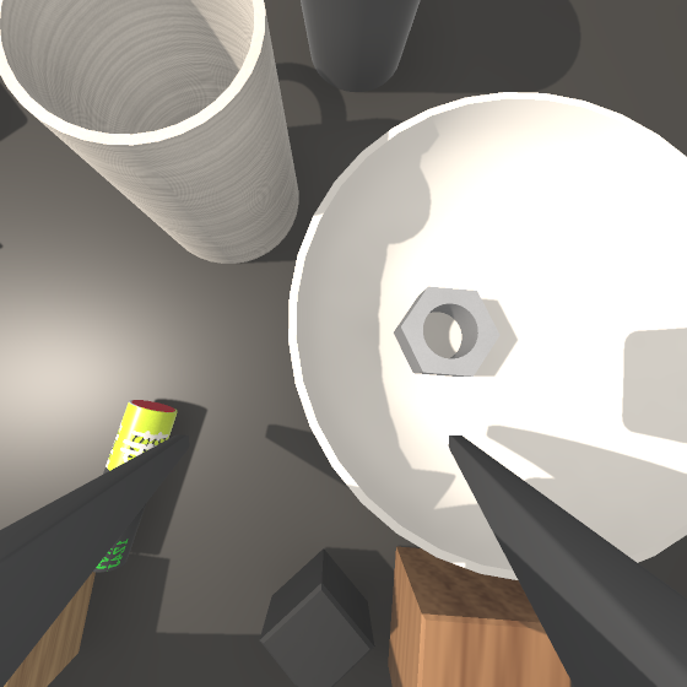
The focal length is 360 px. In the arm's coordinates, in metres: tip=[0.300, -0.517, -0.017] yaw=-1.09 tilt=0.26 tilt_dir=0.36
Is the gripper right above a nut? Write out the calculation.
Nut: at (468, 322)
Going straight down, the gripper lands at: (321, 428)
Gap right in the picture ≈ 0.069 m
Gap up in the picture ≈ 0.051 m
Picture right, in the arm's axes = (cos(yaw), sin(yaw)) = (cos(-1.09), sin(-1.09)) = (0.462, -0.887)
Picture up, in the arm's axes = (-sin(yaw), cos(yaw)) = (0.887, 0.462)
Move = gap right · picture right + gap up · picture up = 0.069 · (0.462, -0.887) + 0.051 · (0.887, 0.462) = (0.077, -0.038) m
New position = tip + move = (0.300, -0.517) + (0.077, -0.038) = (0.377, -0.555) m
Length of the move = √(0.077² + (-0.038)²) = 0.086 m
Lined up (within 0.02 m)? 0.086 ≥ 0.02, so no
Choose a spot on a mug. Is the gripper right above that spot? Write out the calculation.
Mug: at (160, 84)
Going straight down, the gripper lands at: (321, 428)
Gap right in the picture ≈ -0.067 m
Gap up in the picture ≈ 0.147 m
Picture right, in the arm's axes = (cos(yaw), sin(yaw)) = (cos(-1.09), sin(-1.09)) = (0.462, -0.887)
Picture up, in the arm's axes = (-sin(yaw), cos(yaw)) = (0.887, 0.462)
Move = gap right · picture right + gap up · picture up = -0.067 · (0.462, -0.887) + 0.147 · (0.887, 0.462) = (0.099, 0.127) m
New position = tip + move = (0.300, -0.517) + (0.099, 0.127) = (0.399, -0.390) m
Length of the move = √(0.099² + 0.127²) = 0.161 m
Lined up (within 0.02 m)? 0.161 ≥ 0.02, so no
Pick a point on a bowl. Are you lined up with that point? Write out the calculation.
Bowl: at (557, 299)
Going straight down, the gripper lands at: (321, 428)
Gap right in the picture ≈ 0.120 m
Gap up in the picture ≈ 0.064 m
Picture right, in the arm's axes = (cos(yaw), sin(yaw)) = (cos(-1.09), sin(-1.09)) = (0.462, -0.887)
Picture up, in the arm's axes = (-sin(yaw), cos(yaw)) = (0.887, 0.462)
Move = gap right · picture right + gap up · picture up = 0.120 · (0.462, -0.887) + 0.064 · (0.887, 0.462) = (0.112, -0.077) m
New position = tip + move = (0.300, -0.517) + (0.112, -0.077) = (0.412, -0.594) m
Length of the move = √(0.112² + (-0.077)²) = 0.136 m
Lined up (within 0.02 m)? 0.136 ≥ 0.02, so no
